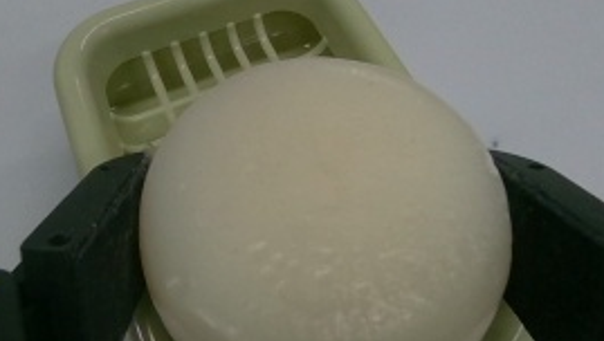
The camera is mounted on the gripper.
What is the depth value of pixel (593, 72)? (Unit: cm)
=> 17.2
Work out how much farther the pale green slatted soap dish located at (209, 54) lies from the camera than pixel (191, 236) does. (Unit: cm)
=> 6.8
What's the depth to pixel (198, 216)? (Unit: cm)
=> 7.5
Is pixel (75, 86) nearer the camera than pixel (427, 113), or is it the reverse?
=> pixel (427, 113)
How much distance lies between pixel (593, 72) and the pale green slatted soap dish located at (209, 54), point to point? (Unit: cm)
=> 13.0
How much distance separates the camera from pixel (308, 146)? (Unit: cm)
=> 7.9
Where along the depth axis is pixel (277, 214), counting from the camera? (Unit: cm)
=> 7.5
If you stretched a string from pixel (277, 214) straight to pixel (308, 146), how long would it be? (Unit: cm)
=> 1.3
